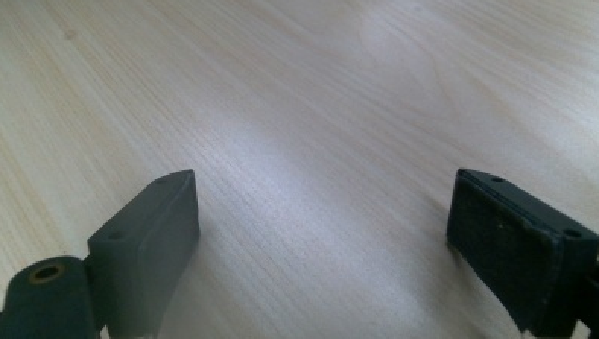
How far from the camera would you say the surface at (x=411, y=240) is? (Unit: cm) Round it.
I'd say 10 cm.
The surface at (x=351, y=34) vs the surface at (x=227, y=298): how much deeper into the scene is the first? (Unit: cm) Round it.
Something like 5 cm.
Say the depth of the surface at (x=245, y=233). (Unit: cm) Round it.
Depth: 10 cm.
